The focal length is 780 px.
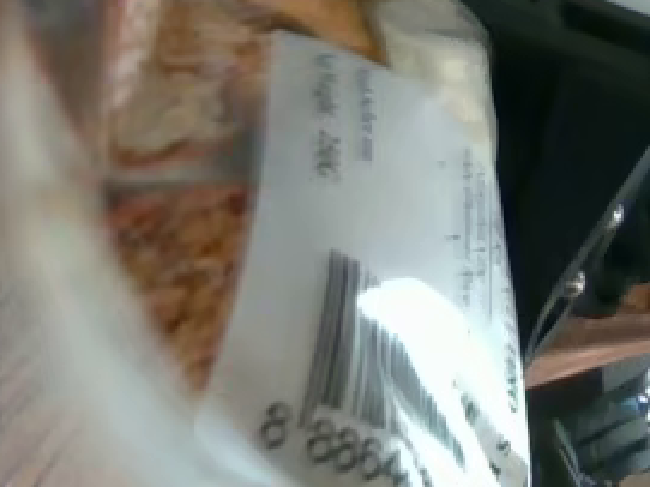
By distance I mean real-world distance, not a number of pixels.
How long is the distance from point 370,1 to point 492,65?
28mm

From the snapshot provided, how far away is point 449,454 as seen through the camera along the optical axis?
8.8 cm

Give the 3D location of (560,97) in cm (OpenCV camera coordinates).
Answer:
(4.2, -2.6, 13.4)

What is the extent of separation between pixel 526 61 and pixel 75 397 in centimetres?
19.1

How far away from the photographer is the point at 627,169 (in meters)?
0.128

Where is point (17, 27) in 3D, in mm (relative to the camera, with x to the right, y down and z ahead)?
(-97, -71, 278)

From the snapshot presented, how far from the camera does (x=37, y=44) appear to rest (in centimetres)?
28.4

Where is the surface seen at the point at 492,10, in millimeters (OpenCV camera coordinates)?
(31, -44, 141)

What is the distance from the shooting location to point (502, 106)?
0.466 feet

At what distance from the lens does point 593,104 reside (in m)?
0.132

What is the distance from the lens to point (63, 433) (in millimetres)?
263

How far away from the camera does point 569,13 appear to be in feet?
0.472

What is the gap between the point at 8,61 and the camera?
0.891 ft

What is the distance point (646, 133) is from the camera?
0.129 metres
